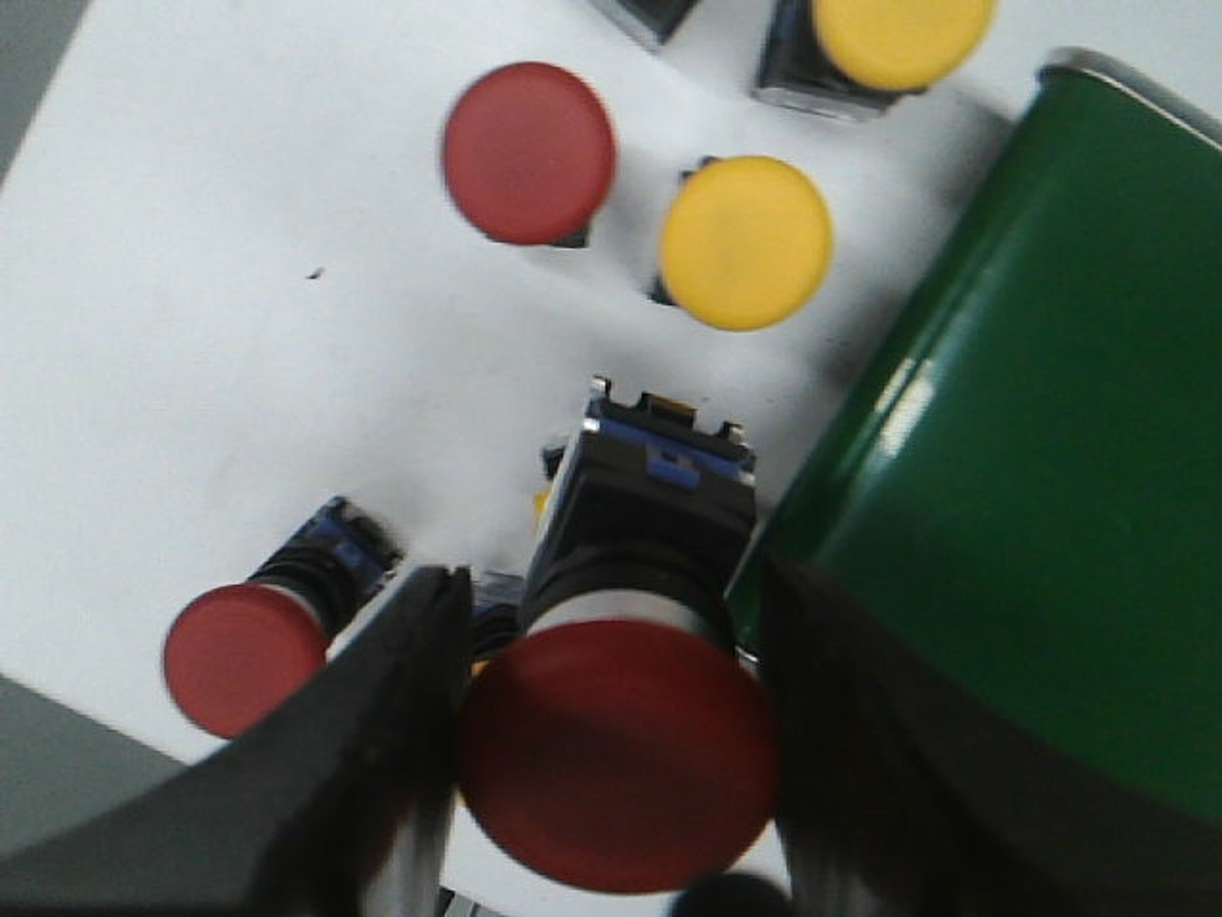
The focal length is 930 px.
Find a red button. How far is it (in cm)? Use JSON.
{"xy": [527, 148], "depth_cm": 20.2}
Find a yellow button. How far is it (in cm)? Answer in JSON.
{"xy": [745, 253], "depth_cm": 20.5}
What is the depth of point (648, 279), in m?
0.28
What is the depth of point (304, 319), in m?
0.28
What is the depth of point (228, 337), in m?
0.28
